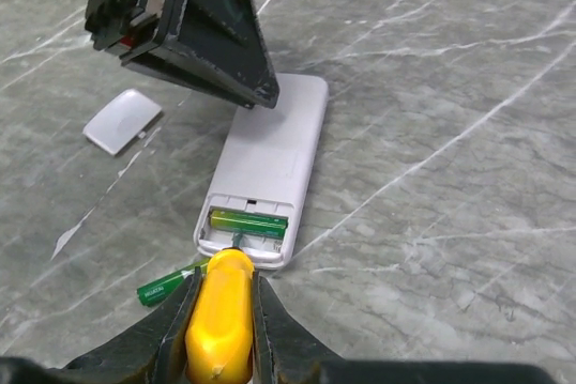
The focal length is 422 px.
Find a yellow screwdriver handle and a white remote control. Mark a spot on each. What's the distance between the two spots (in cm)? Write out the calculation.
Yellow screwdriver handle: pixel (220, 333), depth ≈ 10.4 cm
White remote control: pixel (271, 151), depth ≈ 24.6 cm
Difference in the image plane ≈ 7.6 cm
Depth difference = 24.6 − 10.4 = 14.2 cm
Total distance = √(difference in the image plane² + depth difference²) = √(7.6² + 14.2²) = 16.1 cm
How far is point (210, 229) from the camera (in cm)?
24.0
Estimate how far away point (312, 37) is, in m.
0.31
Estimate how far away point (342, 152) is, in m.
0.26
